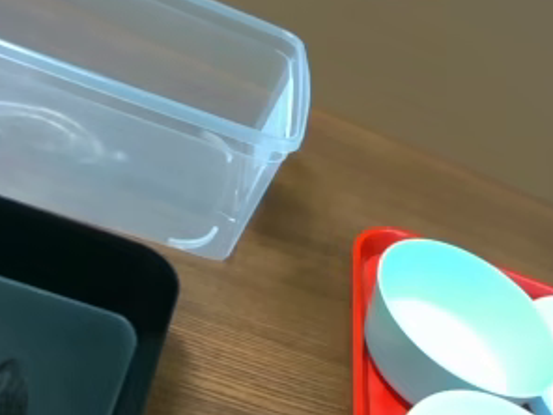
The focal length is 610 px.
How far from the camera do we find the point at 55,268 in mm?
303

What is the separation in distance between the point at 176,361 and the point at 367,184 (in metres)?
0.272

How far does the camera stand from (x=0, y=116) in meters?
0.315

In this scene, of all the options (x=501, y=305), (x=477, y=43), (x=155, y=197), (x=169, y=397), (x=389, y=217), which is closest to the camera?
(x=169, y=397)

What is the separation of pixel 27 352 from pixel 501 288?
0.277 m

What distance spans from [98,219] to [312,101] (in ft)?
1.025

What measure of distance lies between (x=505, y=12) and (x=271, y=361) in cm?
40.5

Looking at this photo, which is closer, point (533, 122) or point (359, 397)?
point (359, 397)

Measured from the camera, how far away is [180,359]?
309 millimetres

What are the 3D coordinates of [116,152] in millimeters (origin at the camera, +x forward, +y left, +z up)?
(323, 83, 29)

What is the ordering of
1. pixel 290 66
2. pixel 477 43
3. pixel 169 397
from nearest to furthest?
pixel 169 397 < pixel 290 66 < pixel 477 43

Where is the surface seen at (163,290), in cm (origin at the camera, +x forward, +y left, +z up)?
(29.7, 5.3, -3.9)

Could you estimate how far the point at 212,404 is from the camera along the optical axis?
0.296 metres

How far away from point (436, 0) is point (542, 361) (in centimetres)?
34.7

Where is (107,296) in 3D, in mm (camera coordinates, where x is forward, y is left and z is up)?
(310, 83, -43)

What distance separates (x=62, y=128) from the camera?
0.315m

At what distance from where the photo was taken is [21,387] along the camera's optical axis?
100 mm

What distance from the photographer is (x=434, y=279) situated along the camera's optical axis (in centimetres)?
39.4

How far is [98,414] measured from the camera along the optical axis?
26.9cm

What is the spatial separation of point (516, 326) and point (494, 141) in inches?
11.40

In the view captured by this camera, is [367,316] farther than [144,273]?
Yes

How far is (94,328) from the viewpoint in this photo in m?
0.302
